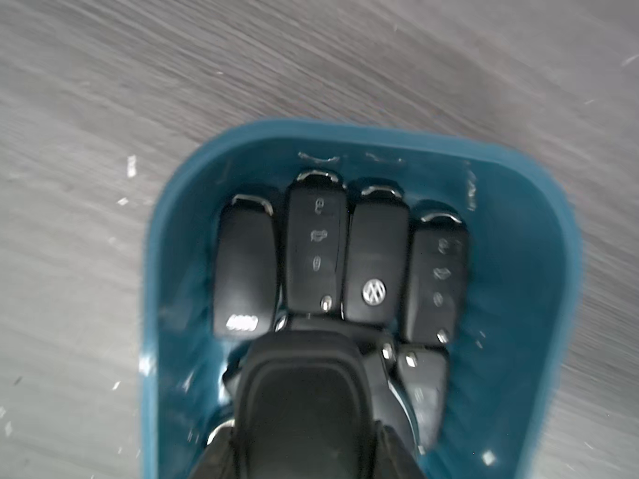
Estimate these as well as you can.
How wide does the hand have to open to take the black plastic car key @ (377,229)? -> It's about 1.2 inches across.
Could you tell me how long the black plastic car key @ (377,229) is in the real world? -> About 2.3 inches.
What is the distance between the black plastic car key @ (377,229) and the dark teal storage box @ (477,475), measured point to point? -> I'd say 4.8 inches.
